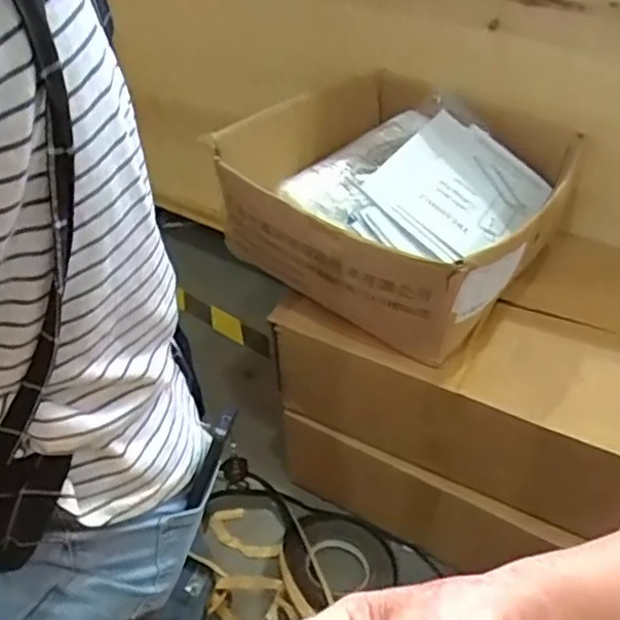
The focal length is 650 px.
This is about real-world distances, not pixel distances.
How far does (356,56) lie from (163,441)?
32.46 inches

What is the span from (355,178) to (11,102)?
583mm

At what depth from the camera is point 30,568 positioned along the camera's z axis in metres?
0.466

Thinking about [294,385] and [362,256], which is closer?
[362,256]

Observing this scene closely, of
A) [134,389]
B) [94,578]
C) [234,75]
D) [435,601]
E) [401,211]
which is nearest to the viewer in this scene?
[435,601]

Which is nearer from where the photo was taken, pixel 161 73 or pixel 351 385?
pixel 351 385

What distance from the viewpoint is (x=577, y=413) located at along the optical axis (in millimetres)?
714

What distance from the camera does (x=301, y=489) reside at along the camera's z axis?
99.7 cm

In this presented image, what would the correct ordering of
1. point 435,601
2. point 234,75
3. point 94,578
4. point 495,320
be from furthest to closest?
point 234,75 → point 495,320 → point 94,578 → point 435,601

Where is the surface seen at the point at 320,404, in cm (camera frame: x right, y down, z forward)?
(1.4, 12.7, 86.4)

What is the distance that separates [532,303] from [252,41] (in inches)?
29.35

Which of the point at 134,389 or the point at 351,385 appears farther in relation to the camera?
the point at 351,385

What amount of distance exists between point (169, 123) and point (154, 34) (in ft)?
0.749

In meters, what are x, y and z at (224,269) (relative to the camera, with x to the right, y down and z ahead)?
(-0.209, -0.099, 1.573)

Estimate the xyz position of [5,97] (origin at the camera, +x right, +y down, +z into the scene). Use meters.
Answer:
(-0.128, -0.090, 0.272)

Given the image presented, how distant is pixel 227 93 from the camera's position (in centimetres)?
136.2

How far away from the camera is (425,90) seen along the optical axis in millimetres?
908

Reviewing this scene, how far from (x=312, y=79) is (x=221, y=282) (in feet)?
1.901

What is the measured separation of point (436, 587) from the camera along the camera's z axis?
28.4cm

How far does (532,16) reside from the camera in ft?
2.685

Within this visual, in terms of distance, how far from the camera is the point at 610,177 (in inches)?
34.39

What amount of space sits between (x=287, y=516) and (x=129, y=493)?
53.5 centimetres

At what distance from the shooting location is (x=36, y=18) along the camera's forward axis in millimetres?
275
